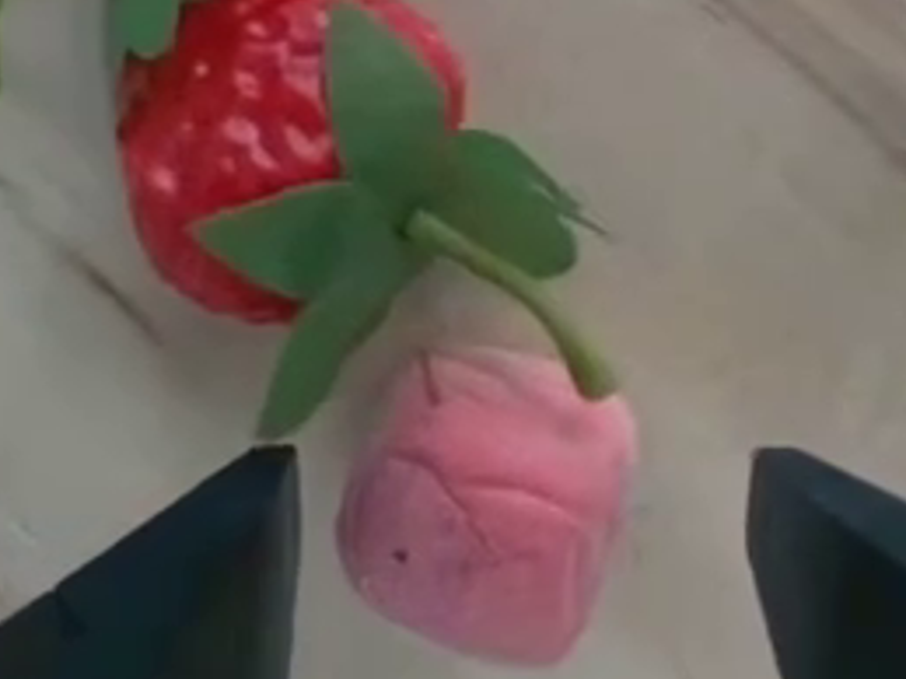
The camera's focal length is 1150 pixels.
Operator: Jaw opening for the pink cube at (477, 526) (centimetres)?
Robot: Around 2.4 centimetres across.
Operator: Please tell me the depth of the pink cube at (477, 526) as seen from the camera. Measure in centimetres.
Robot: Looks like 10.4 centimetres.
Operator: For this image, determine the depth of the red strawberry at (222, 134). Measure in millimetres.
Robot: About 94 millimetres from the camera.
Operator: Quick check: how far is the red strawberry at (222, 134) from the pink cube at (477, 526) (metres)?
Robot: Straight line: 0.041 metres.
